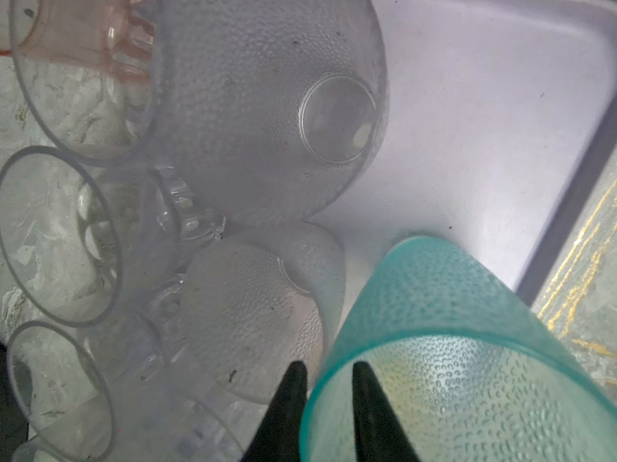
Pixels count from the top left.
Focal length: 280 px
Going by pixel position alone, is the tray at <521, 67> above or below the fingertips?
above
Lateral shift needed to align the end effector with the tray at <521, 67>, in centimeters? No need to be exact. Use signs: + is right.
9
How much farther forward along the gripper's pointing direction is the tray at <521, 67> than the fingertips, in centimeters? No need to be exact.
9
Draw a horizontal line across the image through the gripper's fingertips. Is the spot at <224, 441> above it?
no
